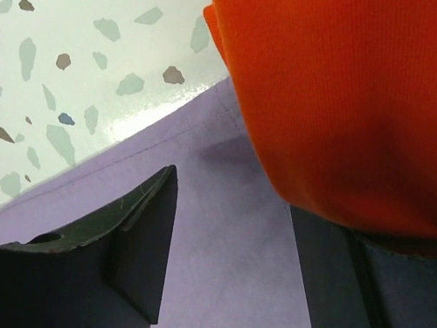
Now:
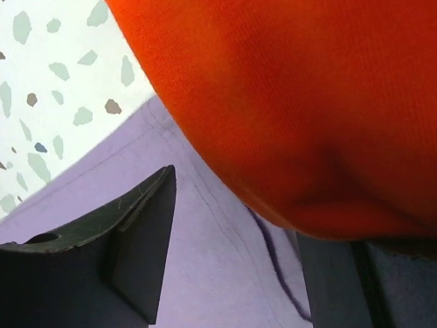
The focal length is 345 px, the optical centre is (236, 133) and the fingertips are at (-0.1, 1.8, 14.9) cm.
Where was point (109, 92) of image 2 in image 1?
[172, 58]
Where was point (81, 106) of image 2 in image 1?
[131, 72]
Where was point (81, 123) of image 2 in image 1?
[127, 93]
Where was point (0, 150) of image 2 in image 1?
[9, 119]
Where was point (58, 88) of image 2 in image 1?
[102, 50]
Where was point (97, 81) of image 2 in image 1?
[157, 44]
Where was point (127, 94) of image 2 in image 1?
[196, 62]
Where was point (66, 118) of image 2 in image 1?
[108, 86]
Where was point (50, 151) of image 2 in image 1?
[78, 124]
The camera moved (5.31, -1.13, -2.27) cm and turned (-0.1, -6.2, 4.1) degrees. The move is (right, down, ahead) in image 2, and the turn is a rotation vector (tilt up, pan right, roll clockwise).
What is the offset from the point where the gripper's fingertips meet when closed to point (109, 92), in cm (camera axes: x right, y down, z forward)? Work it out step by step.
Same point in image 1: (172, 58)
Lens distortion: small
Corrected for the turn = (172, 58) rotated by (0.1, 6.2, -4.1) degrees = (205, 62)
Parallax in x = 205 − 109 = 96 px
Pixels from centre = 205 − 236 = -31 px
Depth = (focal length × move right − pixels from centre × move ahead) / parallax = (345 × 5.31 − (-31) × (-2.27)) / 96 = (1831.95 − 70.37) / 96 = 1761.58 / 96 = 18.3 cm
Right of the camera = (x − centre x) × depth / focal length = (109 − 236) × 18.3 / 345 = -6.7 cm
Down from the camera = (y − centre y) × depth / focal length = (92 − 133) × 18.3 / 345 = -2.2 cm
Offset = (right, down, depth) − fingertips = (-6.7, -2.2, 18.3) − (-0.1, 1.8, 14.9) = (-6.6, -4.0, 3.4) cm
Is that point where the fingertips would close? no
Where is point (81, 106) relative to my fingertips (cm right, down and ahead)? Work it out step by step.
Same point in image 1: (131, 72)
Lens distortion: small
Corrected for the turn = (131, 72) rotated by (0.1, 6.2, -4.1) degrees = (167, 79)
Parallax in x = 167 − 81 = 86 px
Pixels from centre = 167 − 236 = -69 px
Depth = (focal length × move right − pixels from centre × move ahead) / parallax = (345 × 5.31 − (-69) × (-2.27)) / 86 = (1831.95 − 156.63) / 86 = 1675.32 / 86 = 19.5 cm
Right of the camera = (x − centre x) × depth / focal length = (81 − 236) × 19.5 / 345 = -8.8 cm
Down from the camera = (y − centre y) × depth / focal length = (106 − 133) × 19.5 / 345 = -1.5 cm
Offset = (right, down, depth) − fingertips = (-8.8, -1.5, 19.5) − (-0.1, 1.8, 14.9) = (-8.7, -3.3, 4.6) cm
Is that point where the fingertips would close? no
